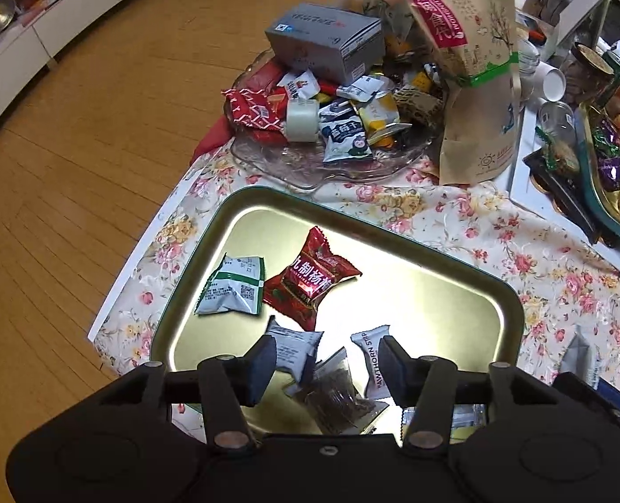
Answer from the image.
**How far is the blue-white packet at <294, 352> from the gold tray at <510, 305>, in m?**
That's roughly 0.211 m.

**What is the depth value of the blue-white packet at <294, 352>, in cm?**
I'd say 25.9 cm.

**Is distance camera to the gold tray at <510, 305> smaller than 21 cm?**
No

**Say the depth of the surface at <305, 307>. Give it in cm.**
Close to 27.4 cm.

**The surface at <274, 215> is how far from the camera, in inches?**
Estimated at 13.0 in.

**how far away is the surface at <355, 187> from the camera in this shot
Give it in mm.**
Roughly 320 mm from the viewpoint.

